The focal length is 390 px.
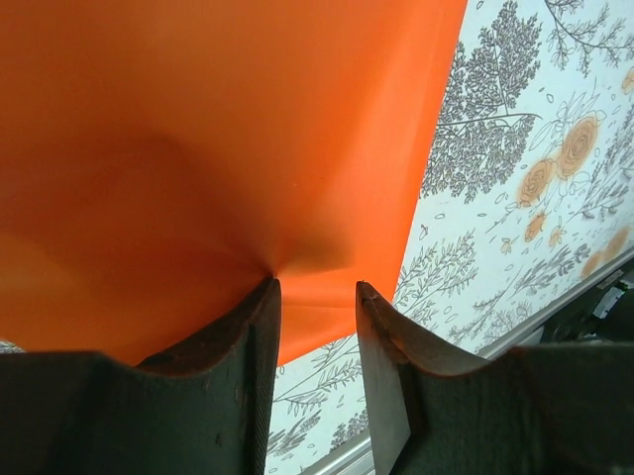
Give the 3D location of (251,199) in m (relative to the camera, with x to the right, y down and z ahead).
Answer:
(-0.021, -0.013, 0.129)

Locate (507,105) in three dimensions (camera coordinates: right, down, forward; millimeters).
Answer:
(95, -65, 188)

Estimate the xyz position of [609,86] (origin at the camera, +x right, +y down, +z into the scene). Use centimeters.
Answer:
(17.9, -9.2, 23.2)

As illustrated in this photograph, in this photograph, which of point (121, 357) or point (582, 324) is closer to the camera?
point (121, 357)

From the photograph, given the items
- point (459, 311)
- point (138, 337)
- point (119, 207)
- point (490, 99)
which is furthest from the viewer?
point (459, 311)

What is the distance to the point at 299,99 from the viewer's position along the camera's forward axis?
0.123 meters

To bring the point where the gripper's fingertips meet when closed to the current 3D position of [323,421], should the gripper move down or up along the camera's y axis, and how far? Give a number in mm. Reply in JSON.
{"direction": "down", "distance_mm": 86}

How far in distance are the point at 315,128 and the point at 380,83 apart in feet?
0.098

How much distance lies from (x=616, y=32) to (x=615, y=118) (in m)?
0.064

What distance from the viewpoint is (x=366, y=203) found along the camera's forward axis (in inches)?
6.08

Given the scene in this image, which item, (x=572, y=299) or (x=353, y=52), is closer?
(x=353, y=52)

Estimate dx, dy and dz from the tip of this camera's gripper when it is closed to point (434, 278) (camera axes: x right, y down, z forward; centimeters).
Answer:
(6.7, 0.4, 6.9)

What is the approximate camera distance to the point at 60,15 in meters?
0.086

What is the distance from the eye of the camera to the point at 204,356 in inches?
2.98

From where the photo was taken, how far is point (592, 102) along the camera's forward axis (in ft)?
0.754

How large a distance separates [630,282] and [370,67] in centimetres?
41.4

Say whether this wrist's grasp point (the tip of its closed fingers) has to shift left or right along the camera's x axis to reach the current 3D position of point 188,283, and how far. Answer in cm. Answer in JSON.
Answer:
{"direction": "left", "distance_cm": 4.3}

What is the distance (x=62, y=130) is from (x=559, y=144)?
9.84 inches

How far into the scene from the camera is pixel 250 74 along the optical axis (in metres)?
0.111

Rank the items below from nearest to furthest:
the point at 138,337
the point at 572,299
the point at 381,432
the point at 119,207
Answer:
the point at 381,432
the point at 119,207
the point at 138,337
the point at 572,299

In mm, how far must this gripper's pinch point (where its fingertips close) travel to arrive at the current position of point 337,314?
32

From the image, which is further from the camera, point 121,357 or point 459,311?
point 459,311

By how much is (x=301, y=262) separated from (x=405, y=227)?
0.187 feet

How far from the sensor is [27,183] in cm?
9.6

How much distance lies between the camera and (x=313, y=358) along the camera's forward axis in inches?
7.53

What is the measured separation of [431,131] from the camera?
6.44 inches

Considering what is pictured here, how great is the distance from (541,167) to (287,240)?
175 millimetres
